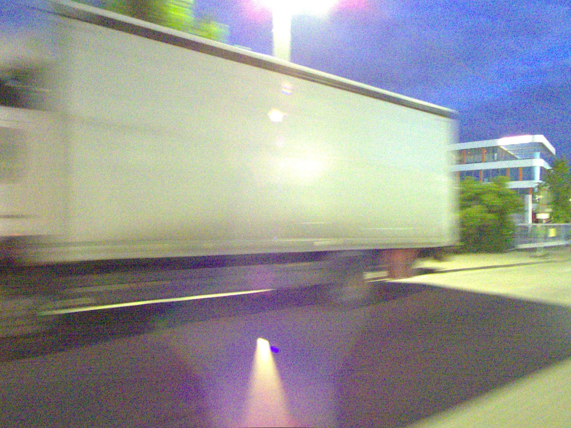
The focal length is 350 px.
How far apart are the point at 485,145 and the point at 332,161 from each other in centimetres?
7029

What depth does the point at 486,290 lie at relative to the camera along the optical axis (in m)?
8.27

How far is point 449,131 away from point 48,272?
7.73 metres

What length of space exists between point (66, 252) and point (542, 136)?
75.6m

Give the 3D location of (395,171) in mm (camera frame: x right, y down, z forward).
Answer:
(2084, -781, 6695)

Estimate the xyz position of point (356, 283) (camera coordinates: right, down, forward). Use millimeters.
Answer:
(1305, 1227, 6460)

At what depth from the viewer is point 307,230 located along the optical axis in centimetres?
559

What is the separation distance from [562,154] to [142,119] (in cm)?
4941

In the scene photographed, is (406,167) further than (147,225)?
Yes

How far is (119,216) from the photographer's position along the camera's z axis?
4191mm

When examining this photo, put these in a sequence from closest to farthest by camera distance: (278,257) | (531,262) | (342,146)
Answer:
(278,257)
(342,146)
(531,262)

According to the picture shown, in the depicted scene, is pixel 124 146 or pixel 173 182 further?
pixel 173 182

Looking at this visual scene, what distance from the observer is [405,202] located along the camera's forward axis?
22.5ft

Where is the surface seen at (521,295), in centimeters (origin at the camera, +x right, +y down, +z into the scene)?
(503, 167, 756)

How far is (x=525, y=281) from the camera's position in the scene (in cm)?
952

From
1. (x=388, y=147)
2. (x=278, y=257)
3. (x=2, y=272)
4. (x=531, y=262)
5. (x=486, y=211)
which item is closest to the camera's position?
(x=2, y=272)

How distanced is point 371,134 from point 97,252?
477cm

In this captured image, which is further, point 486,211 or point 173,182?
point 486,211

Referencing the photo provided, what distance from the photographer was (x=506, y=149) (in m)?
68.4

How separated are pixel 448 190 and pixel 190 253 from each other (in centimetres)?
563

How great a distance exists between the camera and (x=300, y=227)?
219 inches

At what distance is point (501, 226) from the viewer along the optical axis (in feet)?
59.1

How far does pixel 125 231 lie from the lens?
13.8 feet
